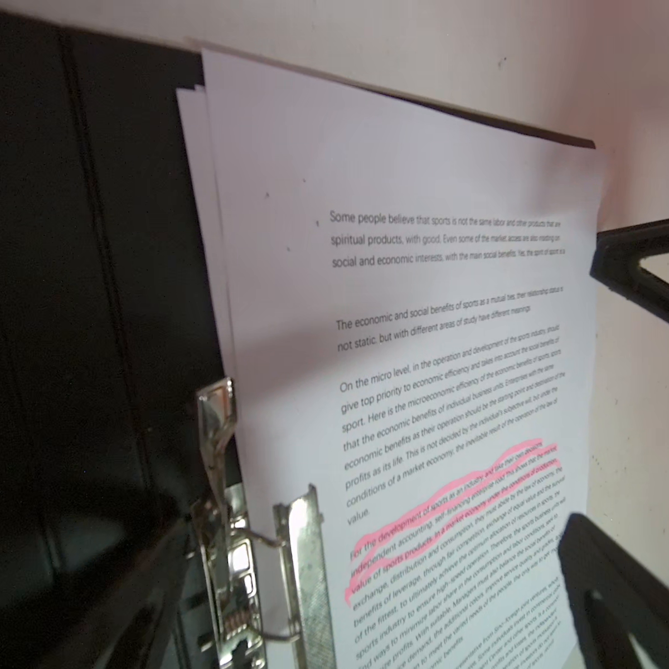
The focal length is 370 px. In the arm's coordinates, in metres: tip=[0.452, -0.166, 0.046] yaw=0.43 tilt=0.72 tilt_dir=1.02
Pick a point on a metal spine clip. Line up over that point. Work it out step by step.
Metal spine clip: pixel (234, 551)
Going straight down, the gripper lands at: (301, 490)
Gap right in the image ≈ -0.021 m
Gap up in the image ≈ -0.010 m
Image right, in the arm's axes = (cos(yaw), sin(yaw)) = (cos(0.43), sin(0.43)) = (0.909, 0.417)
Image up, in the arm's axes = (-sin(yaw), cos(yaw)) = (-0.417, 0.909)
Move = gap right × image right + gap up × image up = -0.021 × (0.909, 0.417) + (-0.010) × (-0.417, 0.909) = (-0.015, -0.018) m
New position = tip + move = (0.452, -0.166) + (-0.015, -0.018) = (0.437, -0.184) m
Length of the move = √((-0.015)² + (-0.018)²) = 0.023 m
Already lined up (within 0.02 m)? 0.023 ≥ 0.02, so no
